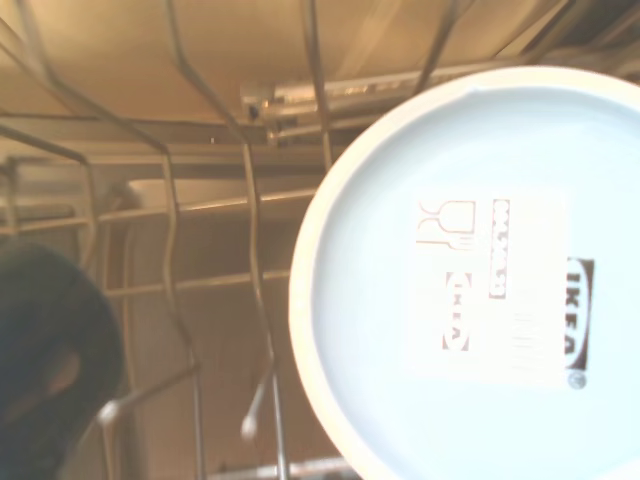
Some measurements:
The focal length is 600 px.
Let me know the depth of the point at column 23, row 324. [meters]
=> 0.179
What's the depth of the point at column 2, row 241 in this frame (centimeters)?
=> 21.2
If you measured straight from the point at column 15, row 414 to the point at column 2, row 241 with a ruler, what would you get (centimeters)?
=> 7.5
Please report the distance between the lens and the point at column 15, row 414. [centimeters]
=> 16.2
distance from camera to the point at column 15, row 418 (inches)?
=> 6.4
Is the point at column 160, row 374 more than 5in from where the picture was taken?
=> Yes
